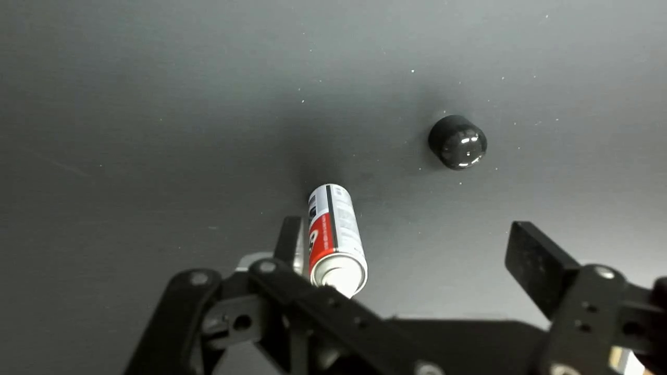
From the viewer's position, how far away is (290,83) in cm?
40.6

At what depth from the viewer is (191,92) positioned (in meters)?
0.403

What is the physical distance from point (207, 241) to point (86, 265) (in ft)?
0.516

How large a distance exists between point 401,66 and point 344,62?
0.061 metres

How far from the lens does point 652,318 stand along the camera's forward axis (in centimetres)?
11.0

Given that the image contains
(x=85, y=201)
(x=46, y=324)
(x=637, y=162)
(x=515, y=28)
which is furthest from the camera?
(x=46, y=324)

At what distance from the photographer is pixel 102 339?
0.542 metres

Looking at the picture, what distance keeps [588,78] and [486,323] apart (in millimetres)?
444

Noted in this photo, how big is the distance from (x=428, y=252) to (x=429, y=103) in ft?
0.671

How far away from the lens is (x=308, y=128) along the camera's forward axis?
16.90 inches

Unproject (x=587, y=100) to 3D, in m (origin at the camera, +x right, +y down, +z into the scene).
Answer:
(0.289, -0.102, 0.439)

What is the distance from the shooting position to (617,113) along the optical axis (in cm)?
44.9

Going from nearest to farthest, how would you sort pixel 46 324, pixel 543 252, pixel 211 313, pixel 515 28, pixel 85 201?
pixel 211 313, pixel 543 252, pixel 515 28, pixel 85 201, pixel 46 324

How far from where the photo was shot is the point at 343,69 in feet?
1.324

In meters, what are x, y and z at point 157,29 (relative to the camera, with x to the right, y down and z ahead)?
(-0.174, -0.157, 0.374)

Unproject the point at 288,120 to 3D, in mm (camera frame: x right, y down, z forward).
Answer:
(-52, -77, 423)

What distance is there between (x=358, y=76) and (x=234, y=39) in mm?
131

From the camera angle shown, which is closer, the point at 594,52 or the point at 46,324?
the point at 594,52

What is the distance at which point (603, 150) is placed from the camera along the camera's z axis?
0.469m

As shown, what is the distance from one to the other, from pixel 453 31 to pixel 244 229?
330mm

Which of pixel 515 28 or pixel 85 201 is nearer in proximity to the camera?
pixel 515 28

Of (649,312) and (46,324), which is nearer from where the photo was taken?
(649,312)

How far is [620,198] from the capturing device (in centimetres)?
50.2
